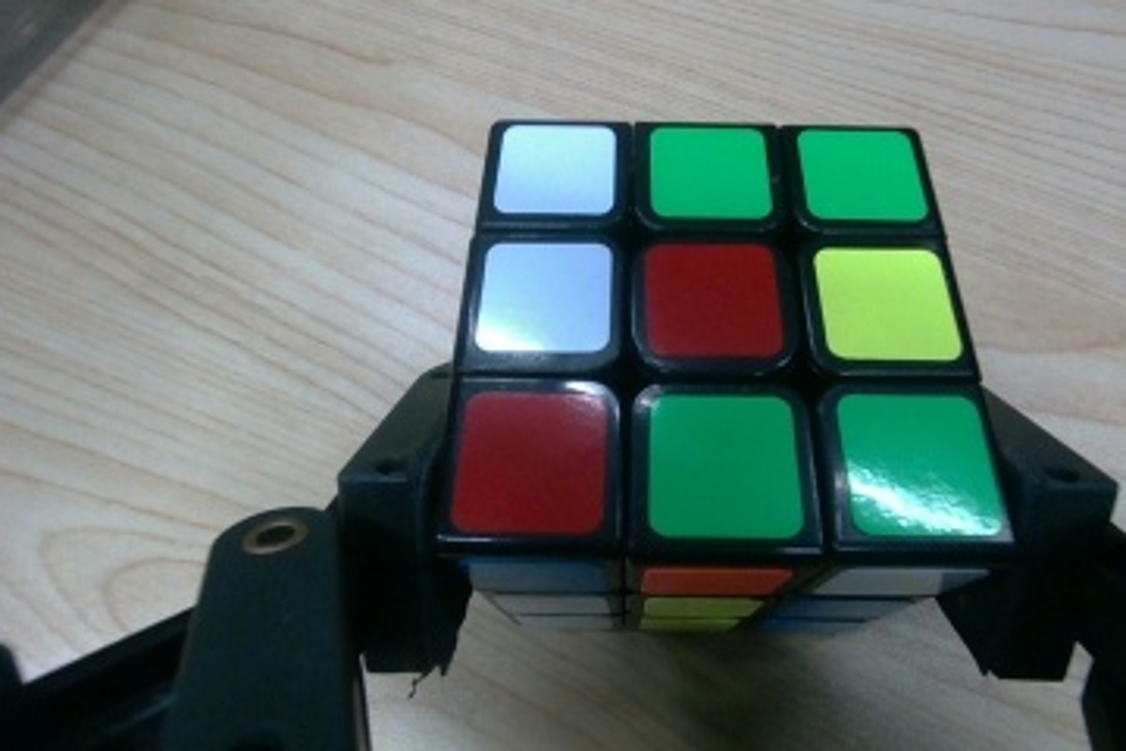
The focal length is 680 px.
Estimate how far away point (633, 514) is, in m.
0.06
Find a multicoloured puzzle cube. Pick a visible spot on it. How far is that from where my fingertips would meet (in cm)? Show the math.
Where the fingertips would meet: at (675, 414), depth ~ 11.2 cm
Multicoloured puzzle cube: at (720, 452), depth ~ 6.3 cm
Ahead = object depth - fingertip depth = 6.3 - 11.2 = -4.9 cm
Right of the fingertips ~ 0.0 cm
Down from the fingertips ~ 0.1 cm
Straight-line distance = sqrt(ahead**2 + right**2 + down**2) = sqrt((-4.9)**2 + 0.0**2 + 0.1**2) = 4.9 cm
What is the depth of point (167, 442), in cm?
12.9
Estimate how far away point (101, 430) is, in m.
0.13
